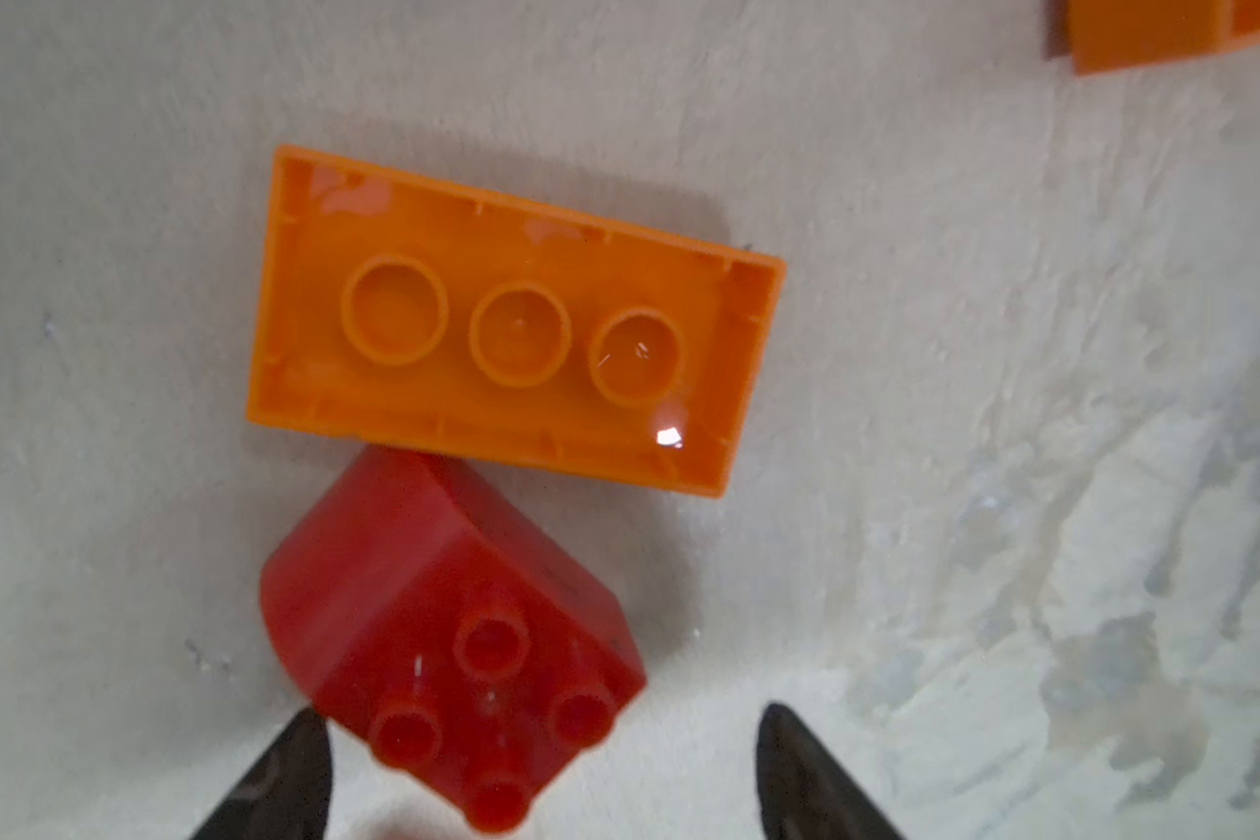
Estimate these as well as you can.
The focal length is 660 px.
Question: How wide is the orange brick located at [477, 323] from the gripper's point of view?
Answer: 3.1 cm

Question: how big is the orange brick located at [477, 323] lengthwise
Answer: 6.3 cm

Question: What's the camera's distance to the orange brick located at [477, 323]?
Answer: 8.1 cm

